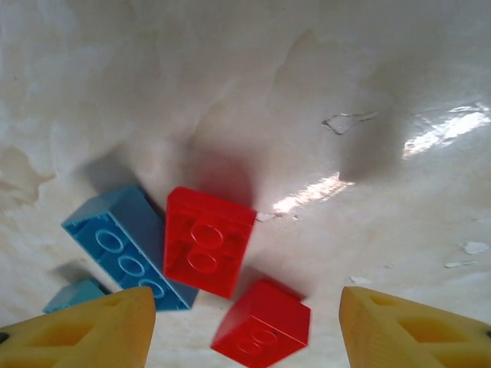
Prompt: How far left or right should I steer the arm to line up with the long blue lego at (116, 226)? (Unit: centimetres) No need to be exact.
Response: left by 5

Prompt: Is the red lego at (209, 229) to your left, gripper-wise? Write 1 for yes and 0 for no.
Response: 1

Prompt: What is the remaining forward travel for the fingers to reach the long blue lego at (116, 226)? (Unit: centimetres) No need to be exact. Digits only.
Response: 4

